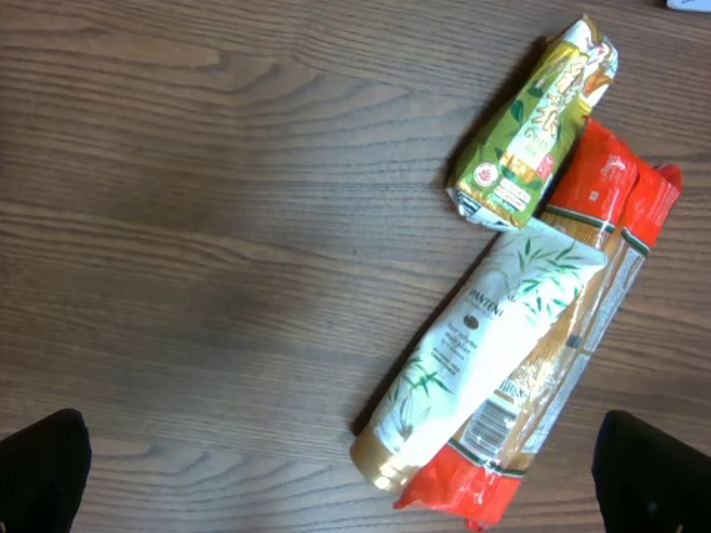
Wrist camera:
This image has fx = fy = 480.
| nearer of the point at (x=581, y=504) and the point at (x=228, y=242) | the point at (x=228, y=242) |
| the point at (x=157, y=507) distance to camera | 14 inches |
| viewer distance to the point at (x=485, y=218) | 13 inches |
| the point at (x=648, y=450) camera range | 3 inches |
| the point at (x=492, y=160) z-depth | 12 inches |
